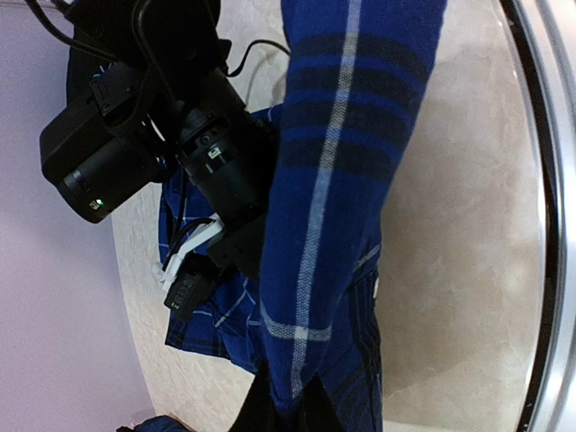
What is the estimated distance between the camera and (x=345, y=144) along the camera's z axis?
6.3 cm

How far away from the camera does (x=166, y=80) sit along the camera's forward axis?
12.3 centimetres

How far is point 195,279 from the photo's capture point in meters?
0.205

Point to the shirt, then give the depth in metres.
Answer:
(342, 180), 0.065 metres

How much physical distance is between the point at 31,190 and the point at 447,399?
73.4 centimetres

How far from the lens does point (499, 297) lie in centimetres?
15.8

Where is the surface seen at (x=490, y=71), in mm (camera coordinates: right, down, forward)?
(128, -87, 149)

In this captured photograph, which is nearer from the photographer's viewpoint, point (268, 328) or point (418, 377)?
point (268, 328)

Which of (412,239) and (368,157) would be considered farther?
(412,239)

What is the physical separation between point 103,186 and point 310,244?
0.141 m

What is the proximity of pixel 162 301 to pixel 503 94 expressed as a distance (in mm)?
509

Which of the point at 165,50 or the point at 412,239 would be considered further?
the point at 412,239

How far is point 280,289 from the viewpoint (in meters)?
0.067

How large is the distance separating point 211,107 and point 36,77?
634mm

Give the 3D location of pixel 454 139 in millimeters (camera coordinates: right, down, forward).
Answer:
(108, -45, 171)

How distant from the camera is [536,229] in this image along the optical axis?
141 millimetres

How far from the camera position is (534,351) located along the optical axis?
0.459ft

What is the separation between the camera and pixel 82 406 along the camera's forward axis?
49.6 centimetres
